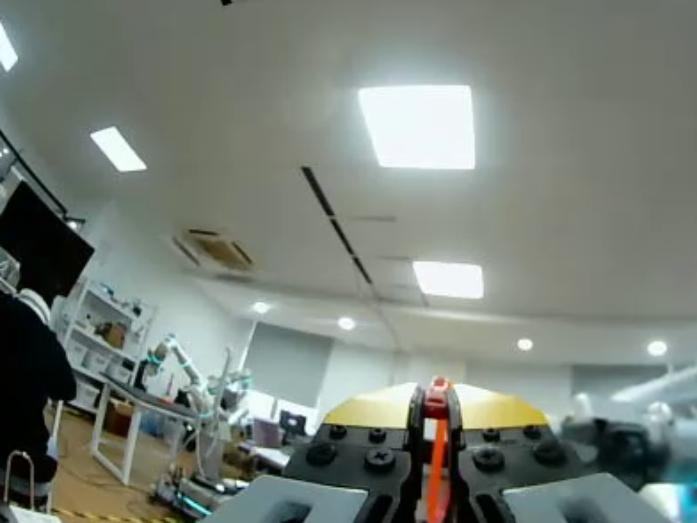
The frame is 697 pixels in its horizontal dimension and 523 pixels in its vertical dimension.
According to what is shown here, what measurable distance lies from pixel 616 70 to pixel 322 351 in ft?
18.45

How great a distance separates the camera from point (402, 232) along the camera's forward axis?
2935 millimetres

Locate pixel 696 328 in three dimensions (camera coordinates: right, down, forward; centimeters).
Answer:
(375.9, 89.6, 282.3)

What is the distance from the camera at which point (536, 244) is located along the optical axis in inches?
100.94

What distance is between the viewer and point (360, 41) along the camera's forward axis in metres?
1.59

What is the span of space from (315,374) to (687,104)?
19.204 feet

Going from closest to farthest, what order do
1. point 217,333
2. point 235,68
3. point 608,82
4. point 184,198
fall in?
point 608,82, point 235,68, point 184,198, point 217,333

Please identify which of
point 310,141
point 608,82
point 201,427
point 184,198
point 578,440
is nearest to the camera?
point 578,440

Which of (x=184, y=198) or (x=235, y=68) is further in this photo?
(x=184, y=198)

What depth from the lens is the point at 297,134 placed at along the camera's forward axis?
230.7 centimetres

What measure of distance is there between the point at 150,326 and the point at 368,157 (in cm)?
403.6

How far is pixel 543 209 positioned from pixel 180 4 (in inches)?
102.33

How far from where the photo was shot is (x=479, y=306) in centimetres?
375.9

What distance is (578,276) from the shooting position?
9.053 feet

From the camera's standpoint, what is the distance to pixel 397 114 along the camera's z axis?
1.87 meters

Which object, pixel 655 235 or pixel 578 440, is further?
pixel 655 235

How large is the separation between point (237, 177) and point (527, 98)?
7.378ft

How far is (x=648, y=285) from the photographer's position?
2574 mm

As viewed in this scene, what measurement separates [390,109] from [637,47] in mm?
1284

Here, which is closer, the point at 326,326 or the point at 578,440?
the point at 578,440

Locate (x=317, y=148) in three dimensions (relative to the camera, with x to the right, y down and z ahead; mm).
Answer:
(-220, -718, 2366)

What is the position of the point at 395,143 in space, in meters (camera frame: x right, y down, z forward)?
(0.255, -0.674, 2.068)

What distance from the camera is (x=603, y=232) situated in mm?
2194
